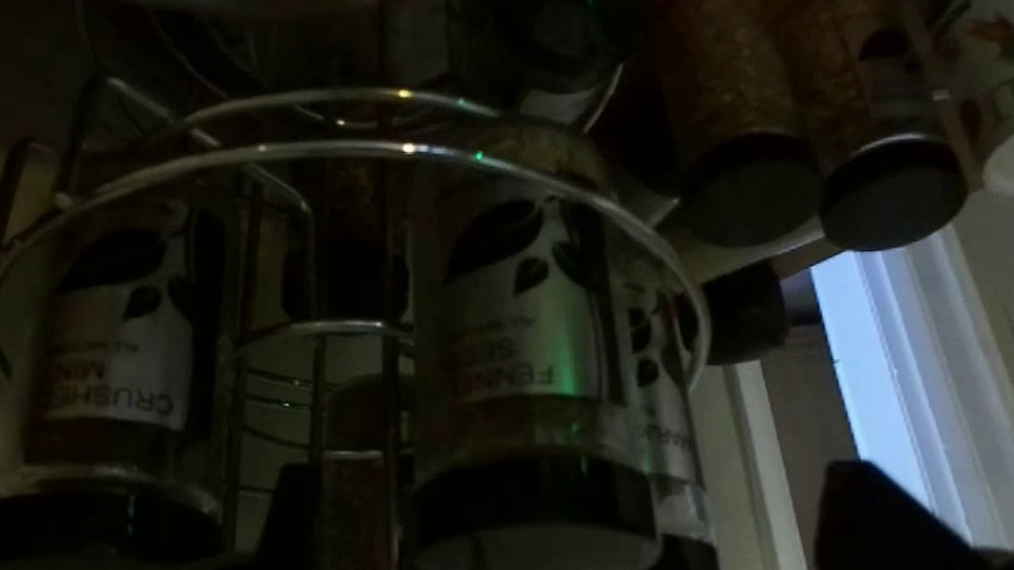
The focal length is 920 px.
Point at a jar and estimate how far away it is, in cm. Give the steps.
Position in the image: (534, 514)
Endpoints: (417, 382), (628, 376)
Size in pixels = √((628 - 417)² + (382 - 376)²) = 211 px
Real size ≈ 3.8 cm
Depth = focal length × real size / size in pixels = 920 × 3.8 / 211 = 16.6 cm
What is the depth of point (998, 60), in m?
0.284
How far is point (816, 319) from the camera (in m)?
1.915
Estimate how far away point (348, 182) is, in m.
0.201
